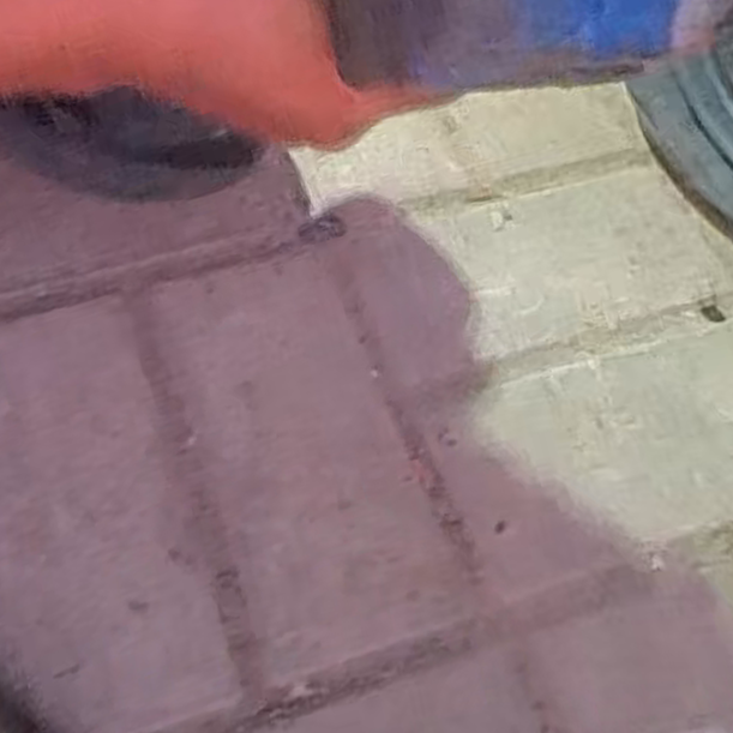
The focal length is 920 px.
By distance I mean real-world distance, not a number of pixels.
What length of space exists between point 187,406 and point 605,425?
187 mm

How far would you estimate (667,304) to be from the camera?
477 mm

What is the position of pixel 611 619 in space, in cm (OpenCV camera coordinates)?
(9.5, 9.8, 39.9)

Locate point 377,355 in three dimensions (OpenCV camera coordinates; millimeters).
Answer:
(4, -6, 439)

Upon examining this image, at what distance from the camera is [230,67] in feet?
0.83

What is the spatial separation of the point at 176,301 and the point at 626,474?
0.22 m

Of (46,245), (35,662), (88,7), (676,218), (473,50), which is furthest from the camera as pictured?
(676,218)

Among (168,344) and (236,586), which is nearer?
(236,586)

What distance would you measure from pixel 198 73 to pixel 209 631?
219mm

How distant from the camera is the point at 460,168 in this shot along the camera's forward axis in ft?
1.64

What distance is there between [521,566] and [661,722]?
2.83 inches

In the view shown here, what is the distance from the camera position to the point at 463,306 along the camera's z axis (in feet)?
1.51

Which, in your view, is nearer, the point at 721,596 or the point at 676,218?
the point at 721,596

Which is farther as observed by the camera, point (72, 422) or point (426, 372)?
point (426, 372)

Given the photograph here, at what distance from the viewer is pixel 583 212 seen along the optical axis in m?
0.50

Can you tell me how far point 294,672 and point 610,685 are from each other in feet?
0.40

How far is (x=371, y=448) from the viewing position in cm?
41.7

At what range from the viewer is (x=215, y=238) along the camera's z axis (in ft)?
1.49

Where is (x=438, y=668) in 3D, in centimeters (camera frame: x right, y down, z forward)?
(2.5, 11.4, 37.9)

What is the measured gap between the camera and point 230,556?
38.2 centimetres

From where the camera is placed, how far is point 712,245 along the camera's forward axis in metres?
0.50

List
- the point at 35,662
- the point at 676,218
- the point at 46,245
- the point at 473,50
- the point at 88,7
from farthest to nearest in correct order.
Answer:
the point at 676,218 > the point at 46,245 > the point at 35,662 > the point at 88,7 > the point at 473,50

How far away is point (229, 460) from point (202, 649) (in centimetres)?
7.8
